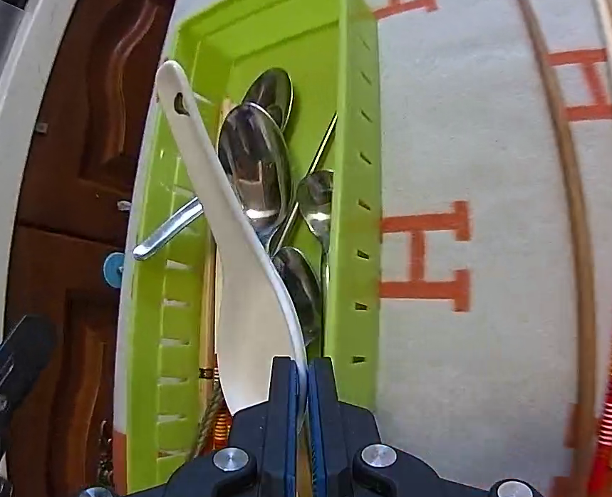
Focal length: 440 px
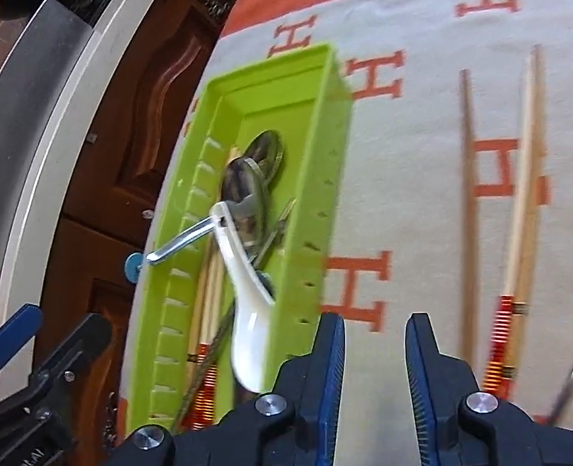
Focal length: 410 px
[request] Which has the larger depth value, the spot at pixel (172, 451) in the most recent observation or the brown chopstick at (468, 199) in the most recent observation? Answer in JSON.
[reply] {"result": "brown chopstick at (468, 199) in the most recent observation"}
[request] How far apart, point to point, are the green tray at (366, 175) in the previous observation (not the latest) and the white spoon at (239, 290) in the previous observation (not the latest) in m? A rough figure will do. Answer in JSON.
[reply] {"result_m": 0.08}
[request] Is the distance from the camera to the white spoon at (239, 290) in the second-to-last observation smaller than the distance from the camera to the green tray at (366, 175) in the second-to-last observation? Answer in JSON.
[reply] {"result": true}
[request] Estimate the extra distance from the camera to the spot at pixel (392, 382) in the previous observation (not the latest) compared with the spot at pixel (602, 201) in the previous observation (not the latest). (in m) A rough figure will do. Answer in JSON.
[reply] {"result_m": 0.04}
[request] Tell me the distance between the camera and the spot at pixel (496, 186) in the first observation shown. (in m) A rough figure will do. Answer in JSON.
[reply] {"result_m": 0.17}
